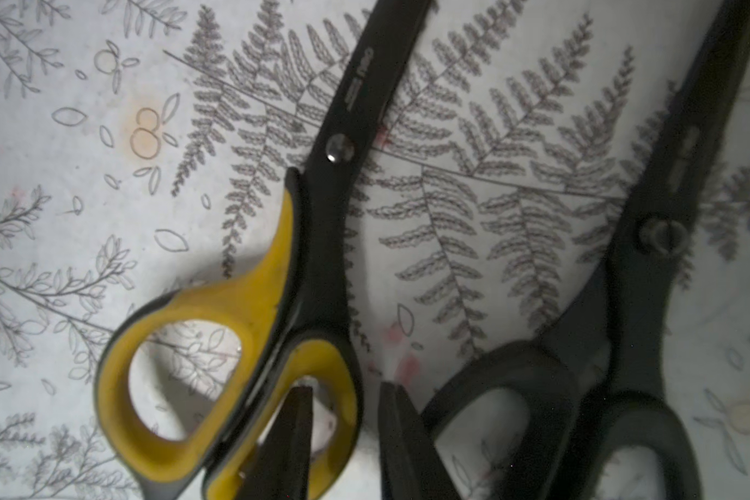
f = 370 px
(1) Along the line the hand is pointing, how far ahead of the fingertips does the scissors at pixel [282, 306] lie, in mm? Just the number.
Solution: 8
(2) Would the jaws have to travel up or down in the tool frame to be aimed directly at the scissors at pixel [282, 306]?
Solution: up
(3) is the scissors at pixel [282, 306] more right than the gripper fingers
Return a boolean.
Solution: false
